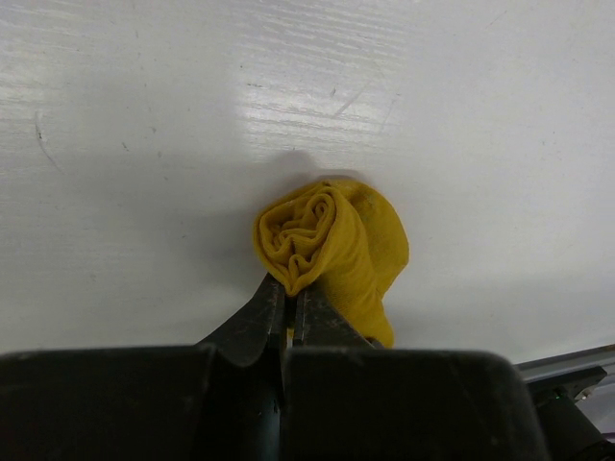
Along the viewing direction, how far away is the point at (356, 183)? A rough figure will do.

15 cm

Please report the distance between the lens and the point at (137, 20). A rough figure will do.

10 cm

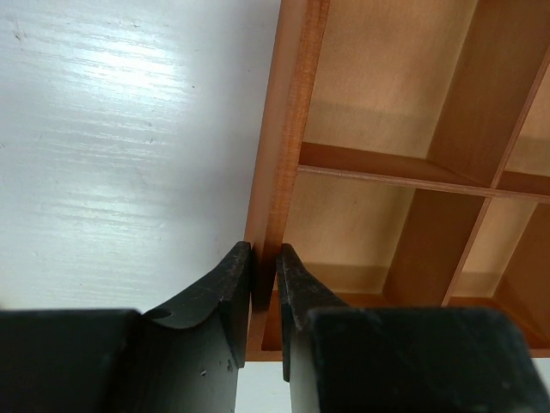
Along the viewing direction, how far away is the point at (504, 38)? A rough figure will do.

14 cm

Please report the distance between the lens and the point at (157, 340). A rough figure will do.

4 cm

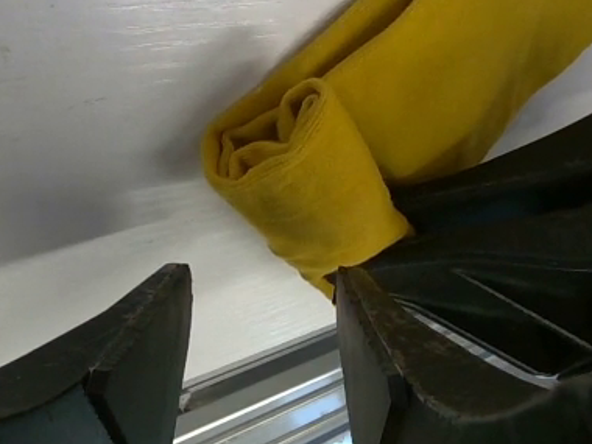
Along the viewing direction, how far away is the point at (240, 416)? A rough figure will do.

26 cm

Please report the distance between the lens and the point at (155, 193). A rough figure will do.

16 cm

